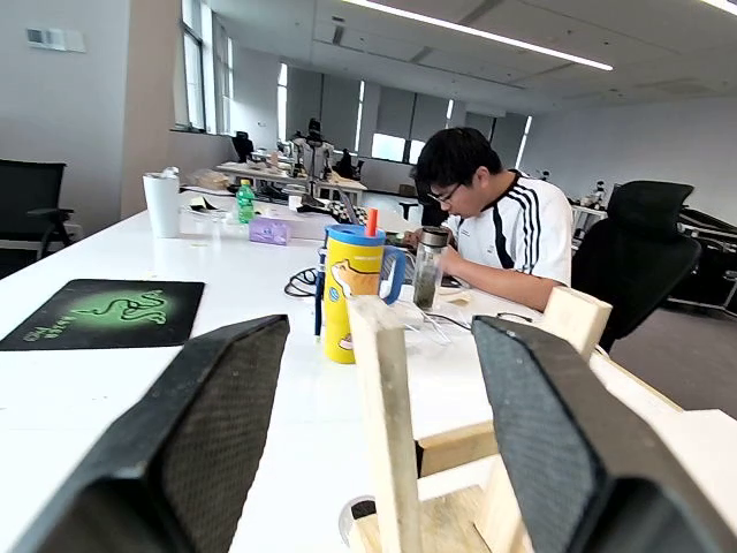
Input: How far into the scene is pixel (430, 182), counting from the camera in cm?
Output: 99.6
Input: For pixel (174, 324) and pixel (402, 365), which is farther from the camera?
Output: pixel (174, 324)
Input: What's farther from the viewpoint: pixel (191, 324) or pixel (659, 283)?
Output: pixel (659, 283)
